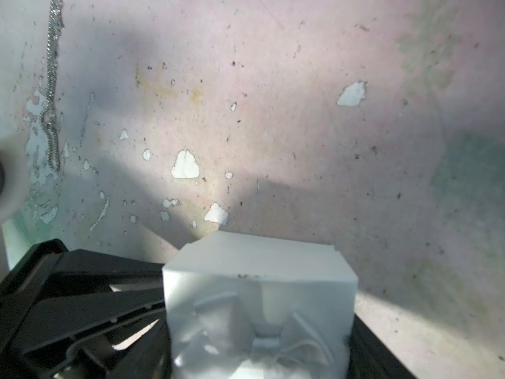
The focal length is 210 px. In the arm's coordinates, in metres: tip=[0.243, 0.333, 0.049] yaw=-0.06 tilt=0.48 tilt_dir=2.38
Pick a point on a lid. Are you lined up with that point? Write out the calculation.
Lid: pixel (260, 311)
Spot straight below the gripper: (252, 318)
Error right in the image ~ 0.009 m
Error up in the image ~ 0.017 m
Image right, in the arm's axes = (cos(yaw), sin(yaw)) = (cos(-0.06), sin(-0.06)) = (0.998, -0.060)
Image up, in the arm's axes = (-sin(yaw), cos(yaw)) = (0.060, 0.998)
Move = error right * image right + error up * image up = 0.009 * (0.998, -0.060) + 0.017 * (0.060, 0.998) = (0.010, 0.016) m
Goal = tip + move = (0.243, 0.333) + (0.010, 0.016) = (0.253, 0.349) m
Length of the move = sqrt(0.010**2 + 0.016**2) = 0.019 m
Lined up (within 0.02 m)? 0.019 < 0.02, so yes
